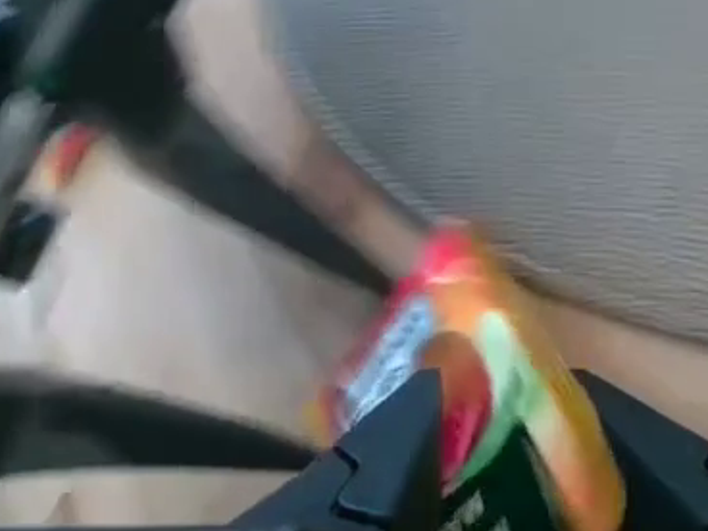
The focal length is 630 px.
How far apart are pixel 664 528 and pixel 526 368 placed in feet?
0.103

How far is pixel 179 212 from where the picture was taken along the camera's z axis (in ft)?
0.724

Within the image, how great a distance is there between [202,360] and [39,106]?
0.091 m

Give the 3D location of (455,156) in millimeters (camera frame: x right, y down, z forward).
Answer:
(23, -24, 137)

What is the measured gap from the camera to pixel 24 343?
0.296 m

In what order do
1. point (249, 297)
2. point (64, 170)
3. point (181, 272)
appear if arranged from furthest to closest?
point (64, 170)
point (181, 272)
point (249, 297)

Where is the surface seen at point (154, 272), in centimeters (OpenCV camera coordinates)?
(-6.7, 0.3, 22.6)

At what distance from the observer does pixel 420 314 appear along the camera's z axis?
114 mm

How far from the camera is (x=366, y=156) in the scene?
0.158 meters

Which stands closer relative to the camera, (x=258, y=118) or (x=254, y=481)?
(x=254, y=481)

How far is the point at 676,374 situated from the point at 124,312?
19.4cm

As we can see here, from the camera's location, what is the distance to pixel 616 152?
0.359ft

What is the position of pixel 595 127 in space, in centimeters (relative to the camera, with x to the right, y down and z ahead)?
(4.6, -2.6, 11.3)

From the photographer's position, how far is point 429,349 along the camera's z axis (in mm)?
108

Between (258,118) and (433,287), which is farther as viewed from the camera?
(258,118)

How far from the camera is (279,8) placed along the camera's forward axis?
197mm

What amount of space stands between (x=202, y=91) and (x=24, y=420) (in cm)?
13.7

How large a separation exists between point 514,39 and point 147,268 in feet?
0.503

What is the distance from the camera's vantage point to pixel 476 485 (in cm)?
8.7

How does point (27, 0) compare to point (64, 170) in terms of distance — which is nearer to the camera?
point (27, 0)

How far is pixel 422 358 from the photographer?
0.108m

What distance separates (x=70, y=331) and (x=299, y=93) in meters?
0.147

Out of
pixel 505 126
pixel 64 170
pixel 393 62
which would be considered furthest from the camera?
pixel 64 170
